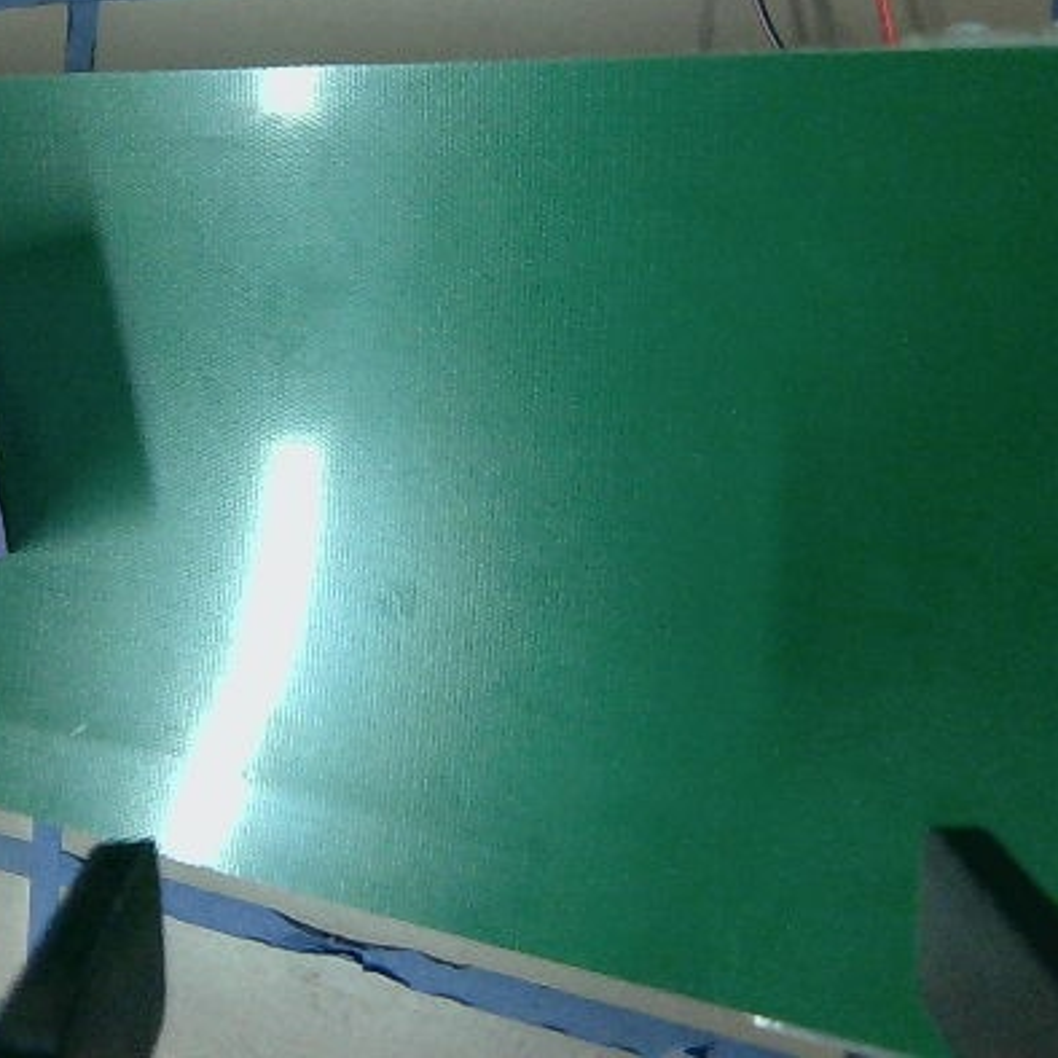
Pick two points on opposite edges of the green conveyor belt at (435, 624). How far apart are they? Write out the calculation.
True span: about 14.8 cm
Opposite edges: (435, 68), (435, 925)
Span in pixels = 925 - 68 = 857 px
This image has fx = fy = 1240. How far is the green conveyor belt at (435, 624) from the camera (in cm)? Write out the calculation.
Depth = focal length * true span / span in pixels = 1240 * 14.8 / 857 = 21.4 cm
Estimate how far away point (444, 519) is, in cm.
21.5
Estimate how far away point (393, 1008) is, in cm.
30.2
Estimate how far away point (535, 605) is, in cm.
20.8
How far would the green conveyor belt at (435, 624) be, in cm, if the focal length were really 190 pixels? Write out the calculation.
Depth = focal length * true span / span in pixels = 190 * 14.8 / 857 = 3.3 cm
